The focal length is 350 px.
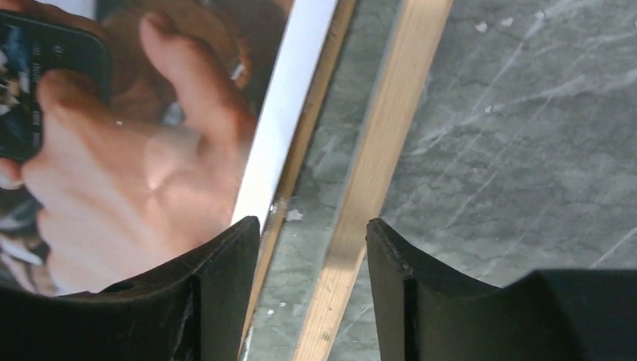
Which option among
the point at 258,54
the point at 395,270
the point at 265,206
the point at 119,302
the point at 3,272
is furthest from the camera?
the point at 3,272

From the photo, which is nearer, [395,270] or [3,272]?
[395,270]

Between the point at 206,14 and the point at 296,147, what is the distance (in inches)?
2.70

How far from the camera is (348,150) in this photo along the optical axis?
16.6 centimetres

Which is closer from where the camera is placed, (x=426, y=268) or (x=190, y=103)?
(x=426, y=268)

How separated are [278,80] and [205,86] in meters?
0.033

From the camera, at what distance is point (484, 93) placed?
0.506 ft

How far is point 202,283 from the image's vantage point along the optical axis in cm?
7.9

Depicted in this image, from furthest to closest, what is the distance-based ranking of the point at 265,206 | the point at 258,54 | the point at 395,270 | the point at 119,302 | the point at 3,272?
the point at 3,272, the point at 265,206, the point at 258,54, the point at 395,270, the point at 119,302

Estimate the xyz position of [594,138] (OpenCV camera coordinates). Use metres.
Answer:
(0.128, -0.019, 0.156)

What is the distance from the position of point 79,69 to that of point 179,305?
14.5 cm

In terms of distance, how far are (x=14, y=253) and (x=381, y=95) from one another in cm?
21.1

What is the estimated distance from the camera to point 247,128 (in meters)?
0.162

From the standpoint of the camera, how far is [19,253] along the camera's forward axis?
0.190m

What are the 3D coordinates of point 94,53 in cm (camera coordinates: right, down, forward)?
(-10.1, -5.7, 15.7)

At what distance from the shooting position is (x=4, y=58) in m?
0.161

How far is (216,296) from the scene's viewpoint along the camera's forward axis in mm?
87

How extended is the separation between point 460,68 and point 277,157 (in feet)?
0.299

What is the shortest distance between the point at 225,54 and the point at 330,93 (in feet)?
0.160

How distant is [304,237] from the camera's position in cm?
18.0

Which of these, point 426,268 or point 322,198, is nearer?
point 426,268

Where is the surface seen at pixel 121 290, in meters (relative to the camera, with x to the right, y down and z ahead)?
(-0.043, 0.024, 0.076)

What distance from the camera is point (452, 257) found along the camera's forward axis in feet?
0.585
